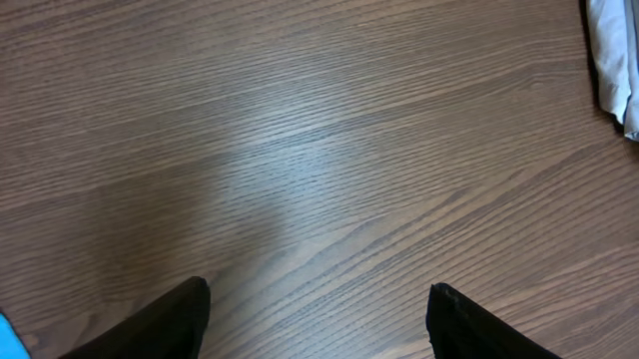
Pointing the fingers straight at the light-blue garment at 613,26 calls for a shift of 31cm to the right and 7cm up.
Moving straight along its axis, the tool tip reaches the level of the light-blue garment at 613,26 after 31cm.
